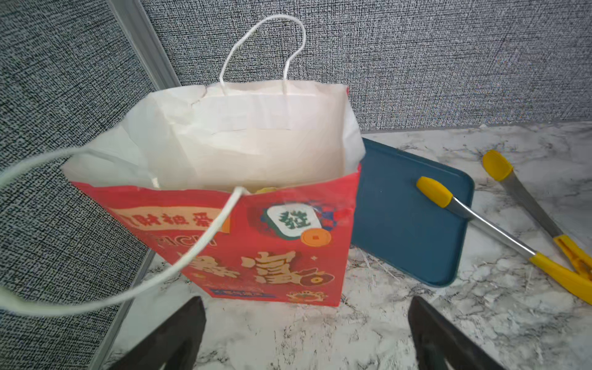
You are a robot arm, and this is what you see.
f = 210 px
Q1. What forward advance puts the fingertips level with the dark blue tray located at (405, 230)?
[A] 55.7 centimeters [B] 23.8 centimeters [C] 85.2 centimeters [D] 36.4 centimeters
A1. B

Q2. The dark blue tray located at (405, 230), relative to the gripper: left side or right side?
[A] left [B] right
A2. B

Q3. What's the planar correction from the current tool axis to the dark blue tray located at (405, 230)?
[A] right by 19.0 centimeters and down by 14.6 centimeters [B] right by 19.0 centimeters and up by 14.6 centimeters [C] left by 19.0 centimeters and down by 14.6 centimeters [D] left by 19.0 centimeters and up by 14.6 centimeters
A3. A

